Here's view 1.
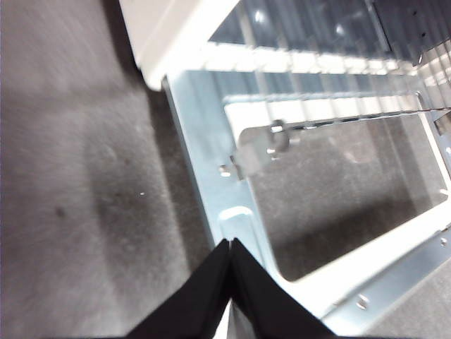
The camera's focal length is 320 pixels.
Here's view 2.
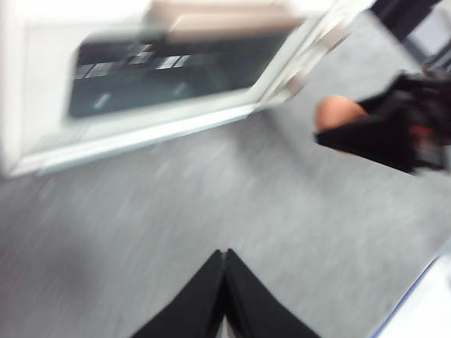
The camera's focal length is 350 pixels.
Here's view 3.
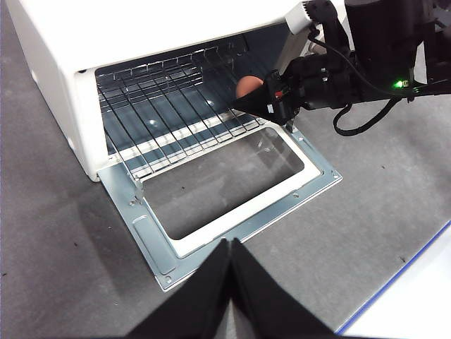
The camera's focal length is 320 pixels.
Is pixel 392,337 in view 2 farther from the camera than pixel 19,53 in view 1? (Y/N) Y.
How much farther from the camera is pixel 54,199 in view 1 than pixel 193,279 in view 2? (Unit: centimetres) 5.9 centimeters.
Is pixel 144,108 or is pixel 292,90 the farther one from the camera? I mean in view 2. Pixel 292,90.
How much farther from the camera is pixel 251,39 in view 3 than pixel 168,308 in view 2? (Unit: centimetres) 40.8 centimeters.
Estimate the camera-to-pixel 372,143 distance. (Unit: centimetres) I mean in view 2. 33.9 centimeters.
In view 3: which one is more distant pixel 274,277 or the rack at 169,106 The rack at 169,106.
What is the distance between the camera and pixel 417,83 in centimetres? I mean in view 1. 34.8 centimeters.
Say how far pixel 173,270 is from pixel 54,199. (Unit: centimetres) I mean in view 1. 7.1 centimeters.
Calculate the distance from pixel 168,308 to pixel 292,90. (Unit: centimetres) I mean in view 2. 41.1 centimeters.
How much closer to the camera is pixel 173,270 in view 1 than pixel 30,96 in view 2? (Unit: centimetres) 5.9 centimeters.
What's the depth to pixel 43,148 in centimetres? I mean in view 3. 43.2 centimeters.
